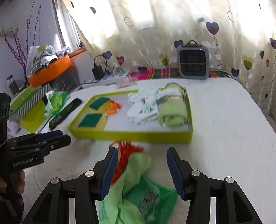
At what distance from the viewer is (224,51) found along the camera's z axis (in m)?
0.399

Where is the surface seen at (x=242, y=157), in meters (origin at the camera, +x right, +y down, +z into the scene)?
(0.182, 0.076, 0.139)

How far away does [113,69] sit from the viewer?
0.601m

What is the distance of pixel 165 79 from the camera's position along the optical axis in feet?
1.461

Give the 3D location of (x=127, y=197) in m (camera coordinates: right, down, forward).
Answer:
(-0.016, 0.119, 0.138)

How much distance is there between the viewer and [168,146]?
20.5 cm

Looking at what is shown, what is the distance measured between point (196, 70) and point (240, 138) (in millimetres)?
291

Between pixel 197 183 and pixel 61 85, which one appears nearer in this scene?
pixel 197 183

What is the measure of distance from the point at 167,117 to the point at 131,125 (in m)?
0.086

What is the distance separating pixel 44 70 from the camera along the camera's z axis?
0.442 metres

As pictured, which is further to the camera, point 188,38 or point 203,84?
point 188,38

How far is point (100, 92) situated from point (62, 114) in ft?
0.569

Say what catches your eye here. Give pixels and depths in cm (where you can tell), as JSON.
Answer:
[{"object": "rolled green towel", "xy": [172, 112], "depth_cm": 21.3}, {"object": "orange shelf", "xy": [51, 70], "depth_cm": 46.3}, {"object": "green cloth bag", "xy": [140, 196], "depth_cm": 13.6}, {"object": "lime-green tray", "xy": [130, 134], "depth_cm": 21.3}, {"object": "red tassel ornament", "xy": [128, 151]}]

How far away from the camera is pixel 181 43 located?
1.441 ft

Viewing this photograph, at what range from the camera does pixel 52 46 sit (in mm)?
500

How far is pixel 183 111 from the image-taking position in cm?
20.9

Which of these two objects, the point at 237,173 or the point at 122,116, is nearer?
the point at 237,173

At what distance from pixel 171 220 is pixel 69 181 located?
138 millimetres
